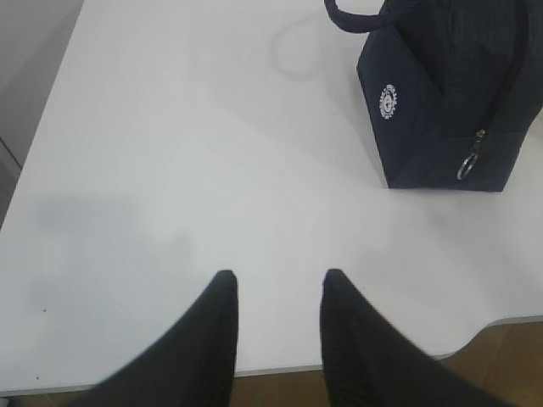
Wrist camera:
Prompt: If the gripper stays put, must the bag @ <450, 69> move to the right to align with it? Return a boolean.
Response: False

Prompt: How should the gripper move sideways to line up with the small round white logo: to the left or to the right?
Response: right

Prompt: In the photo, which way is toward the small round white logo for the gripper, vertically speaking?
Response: up

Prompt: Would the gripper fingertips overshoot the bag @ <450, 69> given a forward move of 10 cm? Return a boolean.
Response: False

